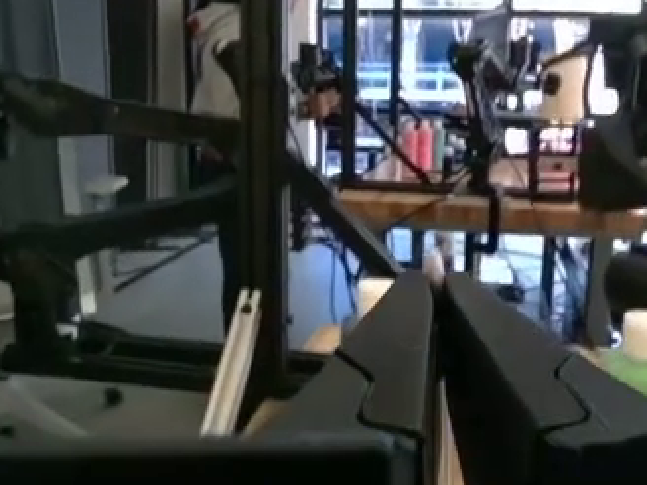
the point at (253, 217) camera range = 22.5in.
the point at (342, 172) farther than the point at (543, 428) by = 66.6in.
depth of the point at (103, 64) = 136.4in.
far object the point at (73, 391) vs the point at (444, 349) = The point at (73, 391).
estimated depth of the point at (646, 52) = 15.6in.
